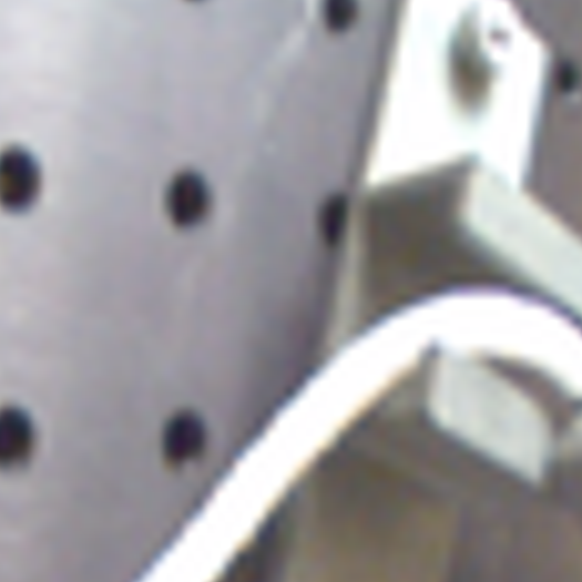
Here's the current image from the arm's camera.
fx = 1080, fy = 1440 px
**Tell which is farther away: the point at (97, 433) or the point at (556, 209).**
the point at (556, 209)

**Please tell me the depth of the point at (188, 556) as seen from the camera. Use cm.**
13.5 cm

**Camera-to-point at (219, 382) range, in cm?**
14.9 cm

**Any idea how far the point at (219, 382) is from the point at (97, 433), in cm?**
1.9 cm

